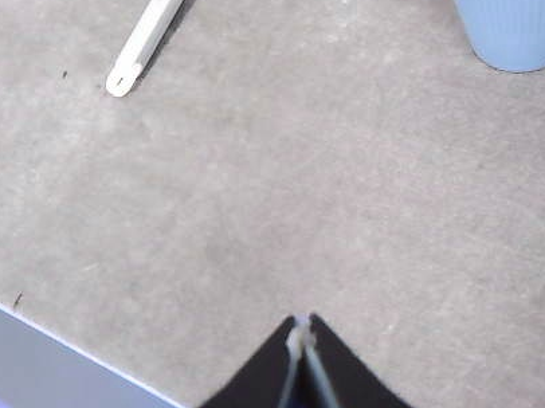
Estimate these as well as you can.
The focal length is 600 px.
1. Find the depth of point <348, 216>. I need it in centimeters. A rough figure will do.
Approximately 32 centimeters.
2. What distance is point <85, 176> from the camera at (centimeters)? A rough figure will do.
Approximately 39 centimeters.
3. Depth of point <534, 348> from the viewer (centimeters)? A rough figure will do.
Approximately 26 centimeters.
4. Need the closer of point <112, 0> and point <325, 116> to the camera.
Point <325, 116>.
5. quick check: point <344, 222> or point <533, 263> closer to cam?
Point <533, 263>.
